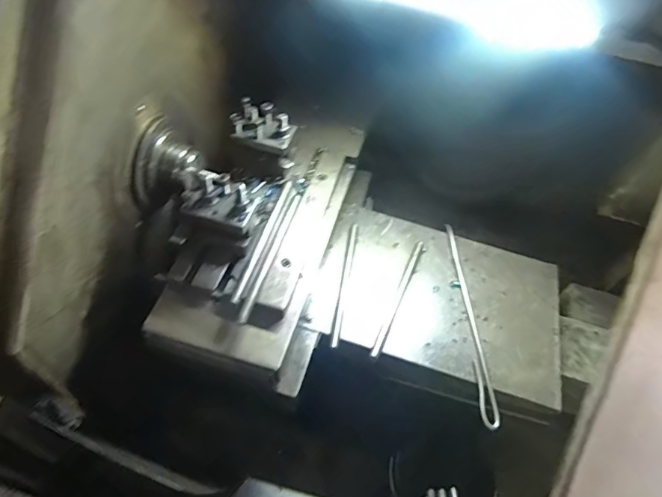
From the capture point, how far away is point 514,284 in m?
0.851

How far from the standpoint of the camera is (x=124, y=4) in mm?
585

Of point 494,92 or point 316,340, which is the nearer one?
point 316,340

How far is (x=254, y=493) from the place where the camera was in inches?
31.74

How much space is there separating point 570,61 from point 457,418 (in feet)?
2.619

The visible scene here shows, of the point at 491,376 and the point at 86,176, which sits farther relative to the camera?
the point at 491,376

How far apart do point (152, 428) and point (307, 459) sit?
276 mm

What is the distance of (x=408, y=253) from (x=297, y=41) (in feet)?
1.503

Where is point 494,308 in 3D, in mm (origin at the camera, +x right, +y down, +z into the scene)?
(289, 106, 815)

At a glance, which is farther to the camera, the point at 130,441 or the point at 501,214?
the point at 501,214

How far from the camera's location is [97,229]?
645mm

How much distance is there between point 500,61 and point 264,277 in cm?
73.6

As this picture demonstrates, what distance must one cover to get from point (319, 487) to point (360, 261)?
0.411 metres

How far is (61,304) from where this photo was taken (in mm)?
613

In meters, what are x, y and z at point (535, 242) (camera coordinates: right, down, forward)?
(0.548, -0.015, 1.238)

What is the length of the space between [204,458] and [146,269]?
13.73 inches

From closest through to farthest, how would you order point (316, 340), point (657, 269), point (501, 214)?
1. point (657, 269)
2. point (316, 340)
3. point (501, 214)

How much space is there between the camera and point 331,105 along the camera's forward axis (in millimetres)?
1006

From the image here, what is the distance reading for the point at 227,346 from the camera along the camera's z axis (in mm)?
648

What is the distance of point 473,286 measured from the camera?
835mm

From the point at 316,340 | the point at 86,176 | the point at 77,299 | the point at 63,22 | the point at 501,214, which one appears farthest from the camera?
the point at 501,214

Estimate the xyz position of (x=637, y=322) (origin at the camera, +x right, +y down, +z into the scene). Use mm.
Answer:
(190, 46, 285)

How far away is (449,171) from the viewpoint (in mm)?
1187
